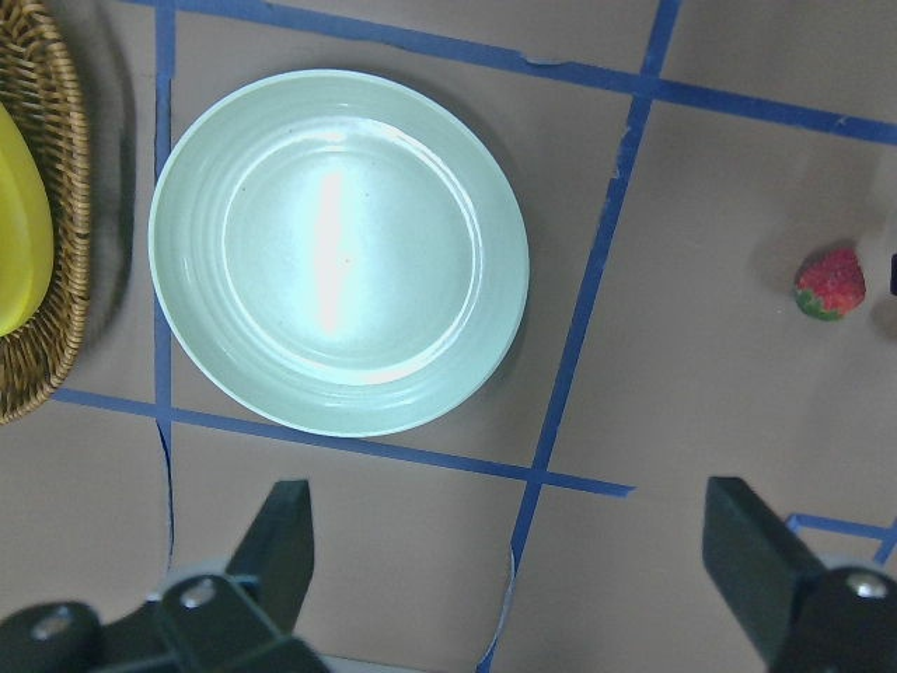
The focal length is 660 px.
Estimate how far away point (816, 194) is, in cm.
34.3
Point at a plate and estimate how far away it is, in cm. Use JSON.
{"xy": [341, 258], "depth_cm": 36.0}
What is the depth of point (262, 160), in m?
0.338
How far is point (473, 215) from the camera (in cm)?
34.2
